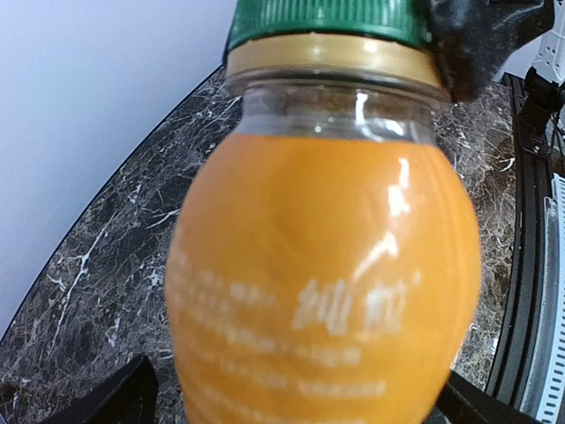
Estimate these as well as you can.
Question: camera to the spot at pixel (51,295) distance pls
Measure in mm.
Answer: 418 mm.

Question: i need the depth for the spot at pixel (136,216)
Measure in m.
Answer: 0.480 m.

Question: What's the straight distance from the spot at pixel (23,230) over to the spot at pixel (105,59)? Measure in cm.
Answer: 35.9 cm.

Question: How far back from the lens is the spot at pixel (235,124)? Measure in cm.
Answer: 57.0 cm.

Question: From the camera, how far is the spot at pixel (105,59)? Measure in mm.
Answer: 470 mm.

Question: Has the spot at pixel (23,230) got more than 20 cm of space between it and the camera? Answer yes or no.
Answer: Yes.

